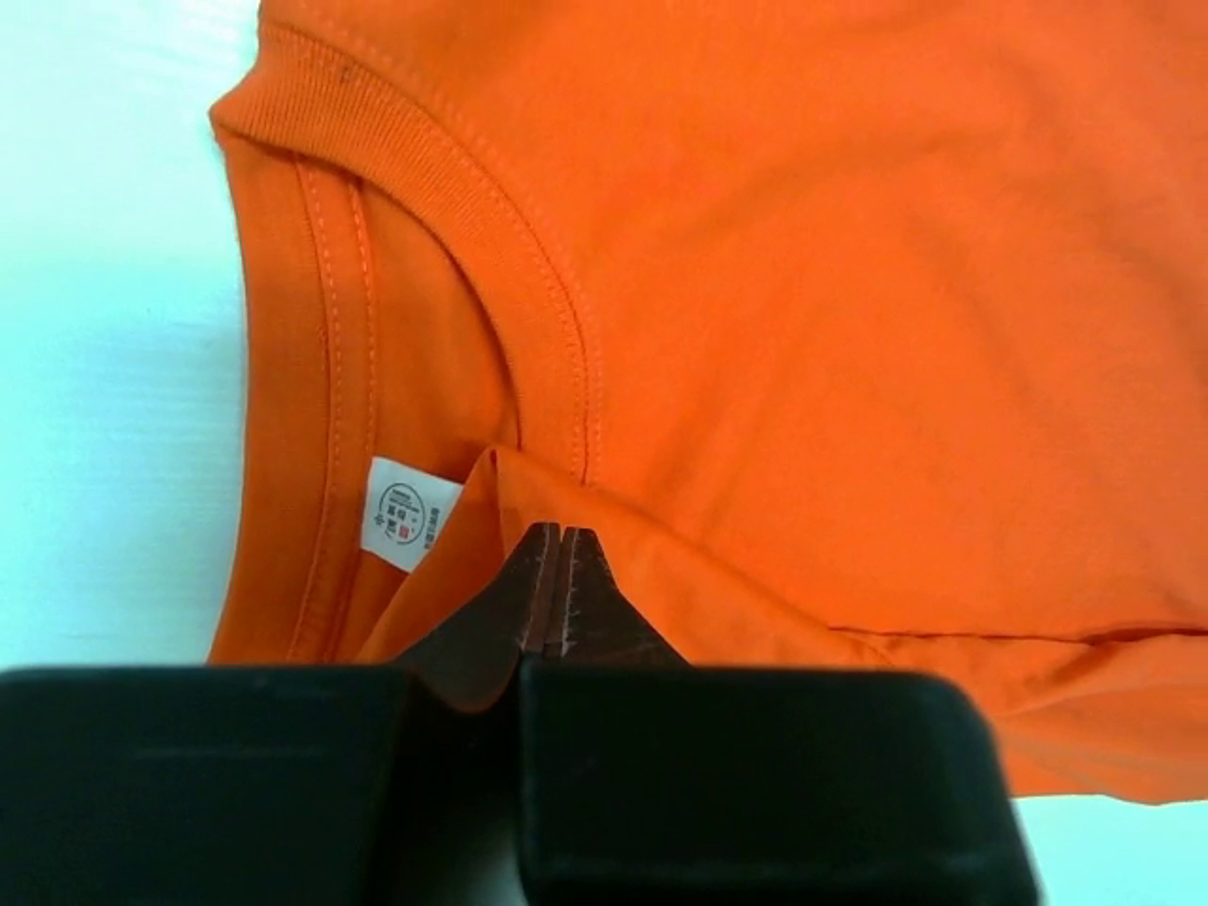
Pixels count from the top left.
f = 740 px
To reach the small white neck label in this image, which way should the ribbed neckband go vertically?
Down
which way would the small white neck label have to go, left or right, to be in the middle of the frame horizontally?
Right
